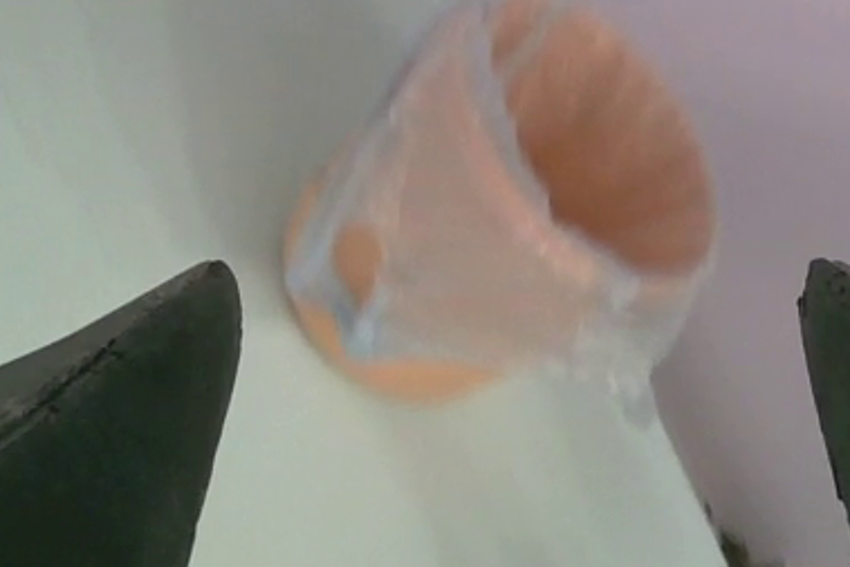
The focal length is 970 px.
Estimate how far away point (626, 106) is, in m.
0.749
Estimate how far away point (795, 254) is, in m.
0.926
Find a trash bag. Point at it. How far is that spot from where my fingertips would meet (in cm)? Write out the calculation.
Where the fingertips would meet: at (519, 287), depth ≈ 14.9 cm
Trash bag: at (501, 234), depth ≈ 56.6 cm
Ahead = object depth − fingertip depth = 56.6 − 14.9 = 41.7 cm
Right of the fingertips ≈ -1.5 cm
Down from the fingertips ≈ 1.9 cm
Straight-line distance = √(ahead² + right² + down²) = √(41.7² + (-1.5)² + 1.9²) = 41.8 cm
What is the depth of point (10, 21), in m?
0.677
